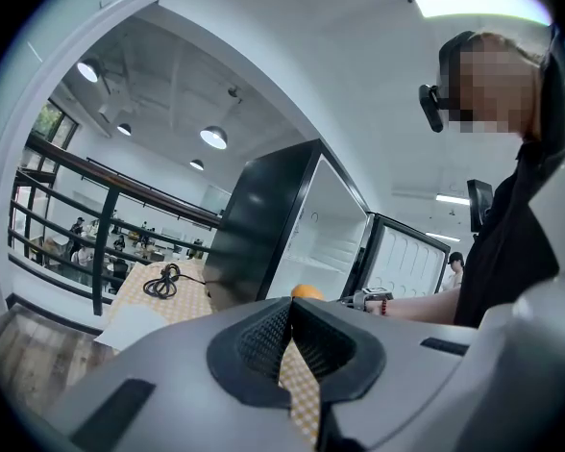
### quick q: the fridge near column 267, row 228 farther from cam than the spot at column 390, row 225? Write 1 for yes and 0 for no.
0

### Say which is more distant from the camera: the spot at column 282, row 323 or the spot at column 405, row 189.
the spot at column 405, row 189

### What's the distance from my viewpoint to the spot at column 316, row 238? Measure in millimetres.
663 mm

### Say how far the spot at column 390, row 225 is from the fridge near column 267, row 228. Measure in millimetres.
494 mm

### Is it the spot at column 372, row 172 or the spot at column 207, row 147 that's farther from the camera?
the spot at column 207, row 147

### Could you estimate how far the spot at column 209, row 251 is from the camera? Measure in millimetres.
511 mm

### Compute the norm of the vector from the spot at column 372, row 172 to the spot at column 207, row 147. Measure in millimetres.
4828 mm

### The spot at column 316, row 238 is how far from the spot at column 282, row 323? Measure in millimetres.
591 mm

